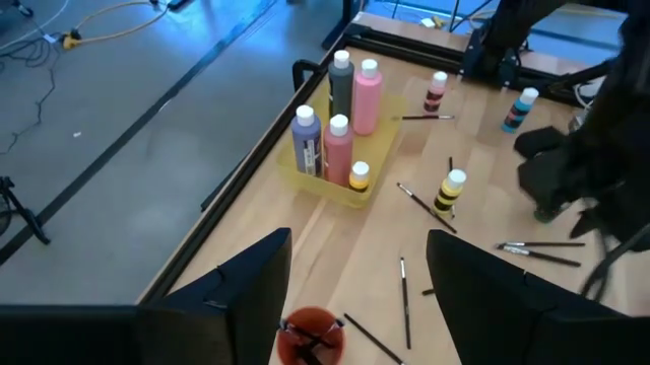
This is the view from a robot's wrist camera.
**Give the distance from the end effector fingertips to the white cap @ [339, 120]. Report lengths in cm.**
41.6 cm.

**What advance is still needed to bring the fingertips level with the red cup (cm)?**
23.4 cm.

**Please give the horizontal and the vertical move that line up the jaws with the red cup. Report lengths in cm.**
Left: 3.1 cm; down: 24.3 cm.

